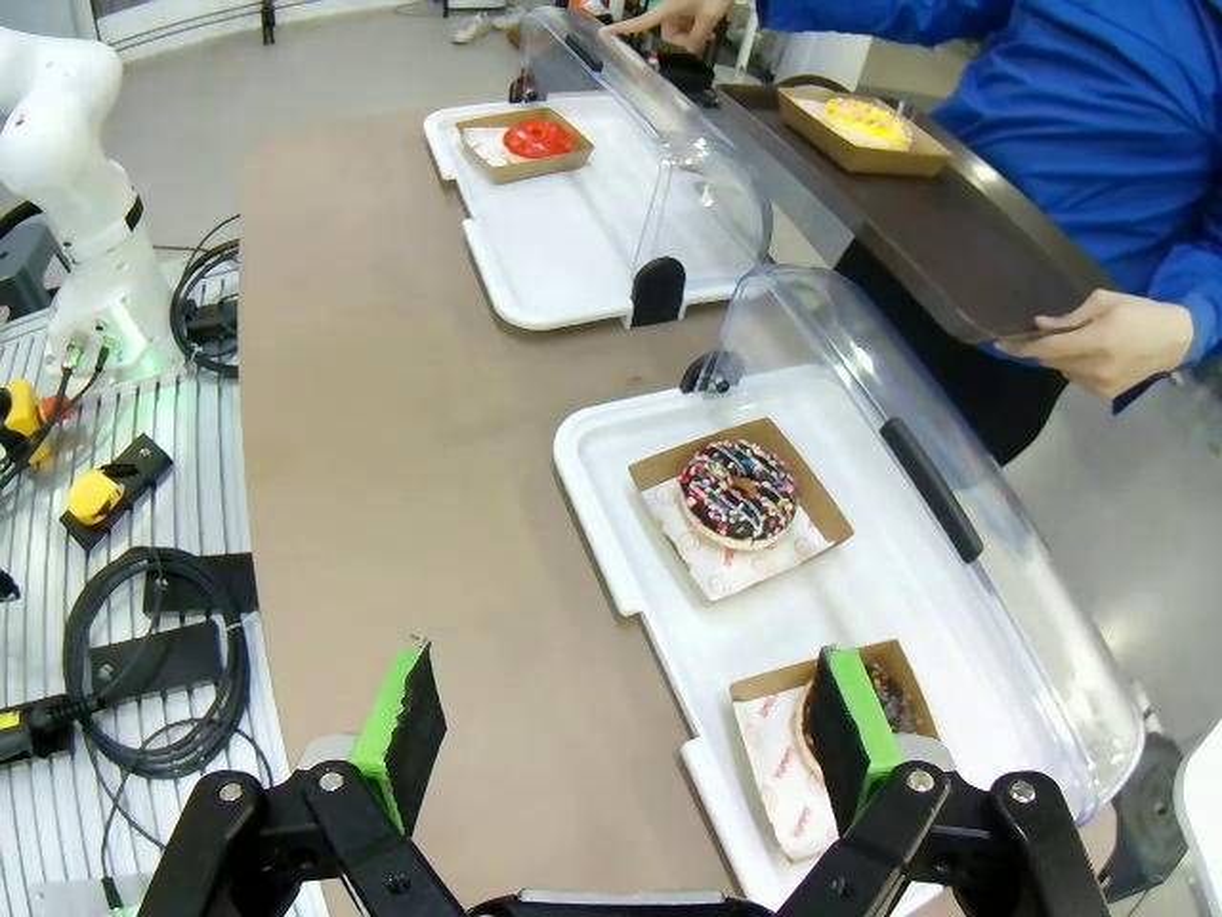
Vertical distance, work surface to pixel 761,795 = 0.017 meters.
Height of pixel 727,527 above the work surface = 0.036 meters.
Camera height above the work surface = 0.470 meters.
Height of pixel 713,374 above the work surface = 0.059 meters.
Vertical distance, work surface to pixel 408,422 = 0.000 meters.
